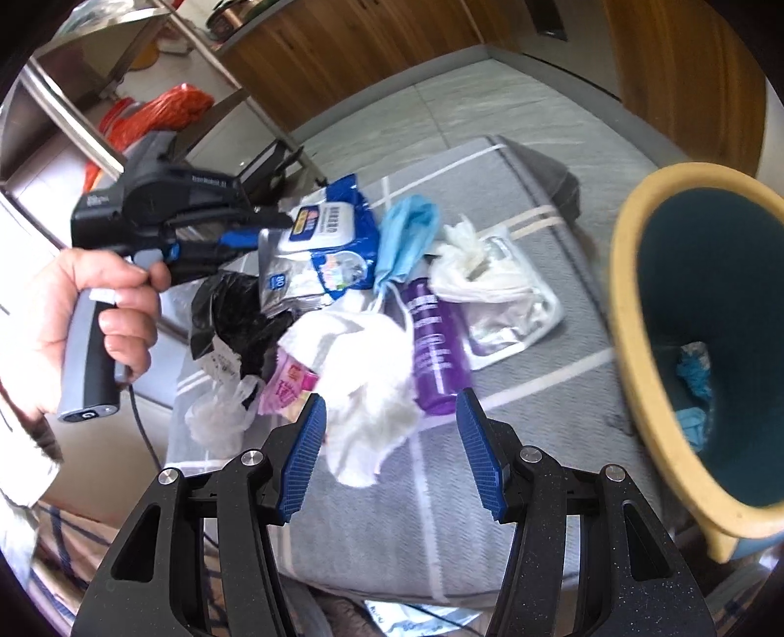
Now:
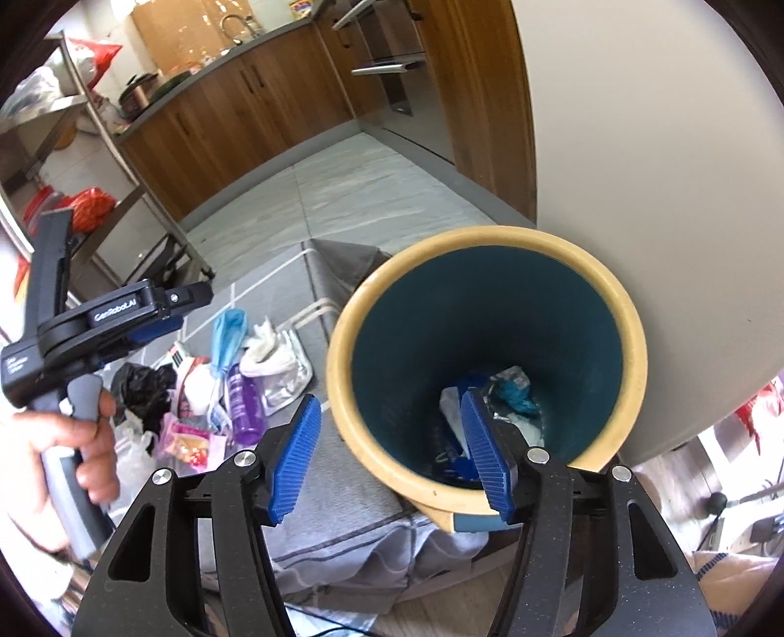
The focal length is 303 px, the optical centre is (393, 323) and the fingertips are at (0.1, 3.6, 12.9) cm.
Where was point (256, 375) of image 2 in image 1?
[463, 300]
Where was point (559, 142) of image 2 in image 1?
out of view
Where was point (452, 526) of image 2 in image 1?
[729, 552]
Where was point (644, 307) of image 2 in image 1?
out of view
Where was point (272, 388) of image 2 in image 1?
[484, 326]
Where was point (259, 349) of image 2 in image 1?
[468, 258]
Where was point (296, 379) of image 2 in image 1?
[531, 315]
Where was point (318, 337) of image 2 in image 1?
[553, 257]
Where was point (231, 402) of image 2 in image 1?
[417, 342]
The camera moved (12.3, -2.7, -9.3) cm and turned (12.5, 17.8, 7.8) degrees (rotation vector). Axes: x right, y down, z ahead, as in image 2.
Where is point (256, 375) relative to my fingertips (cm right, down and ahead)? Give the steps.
In image 1: (463, 300)
Lens distortion: too large to triangulate
Depth ≈ 28.0 cm
Right of the camera ≈ -13.8 cm
Down from the camera ≈ 5.3 cm
From the fingertips = (right, down, depth) - fingertips = (-13.8, 5.3, 28.0) - (0.1, 3.6, 12.9) = (-13.9, 1.7, 15.1) cm
Is that point where the fingertips would close? no
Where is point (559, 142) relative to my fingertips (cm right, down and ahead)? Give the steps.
In image 1: out of view, so can't triangulate
Depth ≈ 21.0 cm
Right of the camera ≈ 15.4 cm
Down from the camera ≈ -16.7 cm
From the fingertips = (right, down, depth) - fingertips = (15.4, -16.7, 21.0) - (0.1, 3.6, 12.9) = (15.3, -20.3, 8.1) cm
Is that point where the fingertips would close? no
